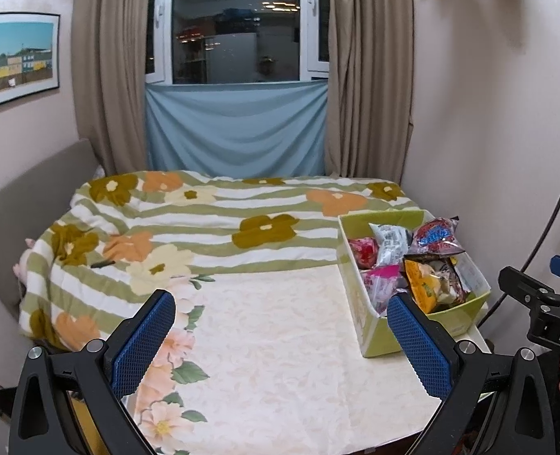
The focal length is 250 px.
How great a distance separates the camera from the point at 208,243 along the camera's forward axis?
3.205 ft

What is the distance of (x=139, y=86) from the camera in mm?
1196

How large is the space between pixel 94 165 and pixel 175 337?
1.490m

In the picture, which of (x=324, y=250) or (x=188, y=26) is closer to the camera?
(x=324, y=250)

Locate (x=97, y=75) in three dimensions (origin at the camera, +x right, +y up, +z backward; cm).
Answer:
(-113.9, 92.6, -103.7)

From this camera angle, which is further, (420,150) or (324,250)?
(420,150)

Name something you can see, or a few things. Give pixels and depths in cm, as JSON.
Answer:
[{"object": "table", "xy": [282, 380], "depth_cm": 36.5}]

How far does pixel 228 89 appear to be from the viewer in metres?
1.417

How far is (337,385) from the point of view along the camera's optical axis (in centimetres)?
35.1

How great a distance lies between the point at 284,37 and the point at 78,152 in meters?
1.499

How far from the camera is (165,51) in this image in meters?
1.215

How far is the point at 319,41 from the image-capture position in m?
1.281

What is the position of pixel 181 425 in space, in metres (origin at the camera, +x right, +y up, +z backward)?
(-0.153, -0.309, -0.280)

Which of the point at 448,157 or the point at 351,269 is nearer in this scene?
the point at 351,269

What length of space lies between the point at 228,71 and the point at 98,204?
112.3 centimetres

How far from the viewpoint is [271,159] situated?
66.64 inches

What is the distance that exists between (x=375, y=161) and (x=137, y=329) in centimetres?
179.0

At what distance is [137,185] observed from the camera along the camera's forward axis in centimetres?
120.6
